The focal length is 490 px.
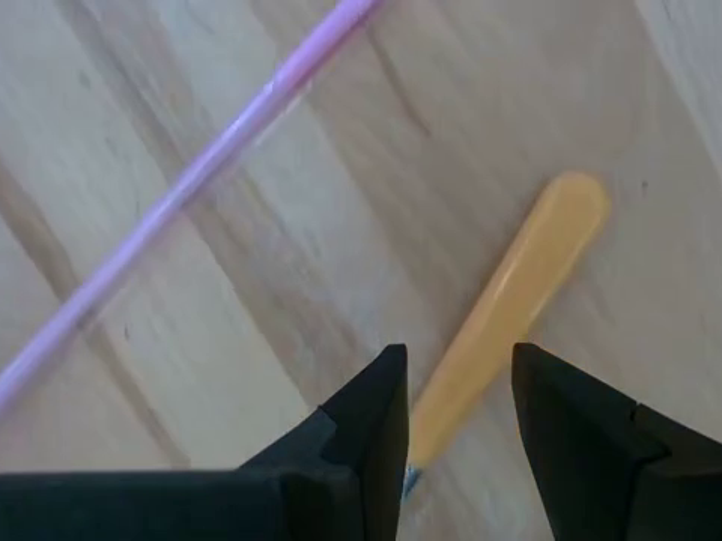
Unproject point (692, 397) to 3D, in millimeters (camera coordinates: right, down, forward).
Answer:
(104, 40, 142)

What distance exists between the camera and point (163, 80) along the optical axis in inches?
5.76

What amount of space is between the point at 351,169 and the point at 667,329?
0.108 m

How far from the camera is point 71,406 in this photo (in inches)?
6.29

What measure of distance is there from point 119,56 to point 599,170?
0.143m

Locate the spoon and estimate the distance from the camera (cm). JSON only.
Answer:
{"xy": [506, 326], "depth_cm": 13.8}

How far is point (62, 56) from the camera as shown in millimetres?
148

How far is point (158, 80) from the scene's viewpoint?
0.146 m

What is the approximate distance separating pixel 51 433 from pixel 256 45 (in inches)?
5.29

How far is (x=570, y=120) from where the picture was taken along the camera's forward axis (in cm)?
13.7

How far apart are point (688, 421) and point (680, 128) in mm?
91

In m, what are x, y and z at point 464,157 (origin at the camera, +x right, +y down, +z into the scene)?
(0.030, -0.033, 0.141)

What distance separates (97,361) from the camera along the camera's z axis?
6.20 inches

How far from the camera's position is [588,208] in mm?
133

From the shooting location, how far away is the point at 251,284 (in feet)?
0.494
